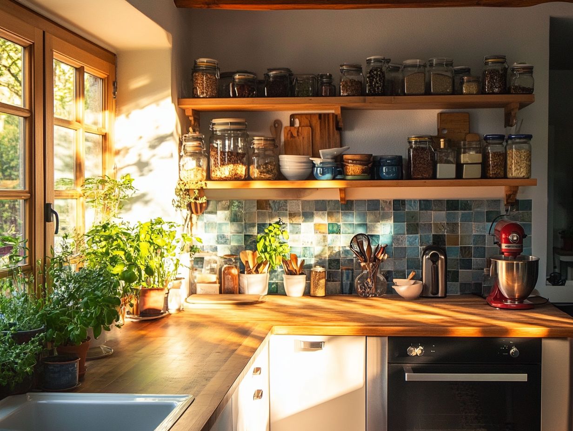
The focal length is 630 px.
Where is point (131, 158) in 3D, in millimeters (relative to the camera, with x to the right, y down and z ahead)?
(-761, -280, 3098)

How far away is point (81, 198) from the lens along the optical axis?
9.14 feet

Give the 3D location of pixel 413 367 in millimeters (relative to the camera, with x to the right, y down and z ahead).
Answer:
(531, 635, 2625)

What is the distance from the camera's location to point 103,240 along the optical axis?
2.41 metres

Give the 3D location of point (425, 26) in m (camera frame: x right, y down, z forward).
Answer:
(0.72, -0.98, 3.27)

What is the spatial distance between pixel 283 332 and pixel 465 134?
1.42 m

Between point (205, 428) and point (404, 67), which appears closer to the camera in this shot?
point (205, 428)

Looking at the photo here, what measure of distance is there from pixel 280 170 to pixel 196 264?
26.7 inches

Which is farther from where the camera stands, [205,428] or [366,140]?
[366,140]

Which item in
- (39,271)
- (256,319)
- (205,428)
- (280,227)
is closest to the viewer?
(205,428)

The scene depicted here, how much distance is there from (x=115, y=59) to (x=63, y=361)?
1.69m

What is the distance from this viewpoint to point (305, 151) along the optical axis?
3301mm

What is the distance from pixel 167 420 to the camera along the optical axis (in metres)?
1.59

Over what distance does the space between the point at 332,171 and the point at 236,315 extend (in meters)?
0.84

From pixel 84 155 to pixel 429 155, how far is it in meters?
1.61

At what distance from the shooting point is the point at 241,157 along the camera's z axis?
3.13 metres

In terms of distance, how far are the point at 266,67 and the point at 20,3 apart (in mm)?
1372

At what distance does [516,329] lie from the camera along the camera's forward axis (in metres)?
2.57

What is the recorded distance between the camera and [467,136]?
10.5 ft

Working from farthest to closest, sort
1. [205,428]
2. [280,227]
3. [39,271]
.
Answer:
[280,227] → [39,271] → [205,428]

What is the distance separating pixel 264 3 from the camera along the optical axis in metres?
3.01

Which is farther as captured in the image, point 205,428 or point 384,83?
point 384,83

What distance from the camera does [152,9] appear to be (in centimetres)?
269
